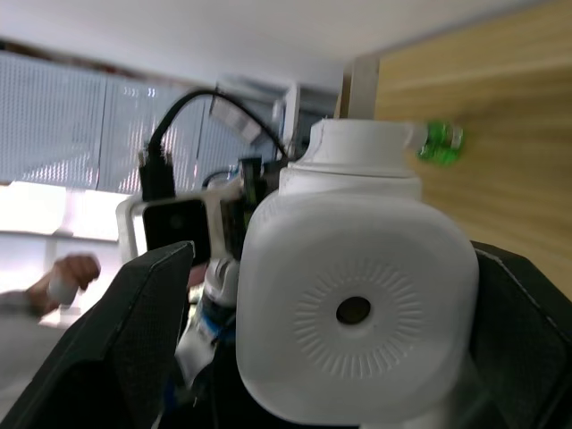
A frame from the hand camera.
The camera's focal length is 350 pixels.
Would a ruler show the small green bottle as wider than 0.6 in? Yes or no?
yes
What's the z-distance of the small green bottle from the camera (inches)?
13.2 in
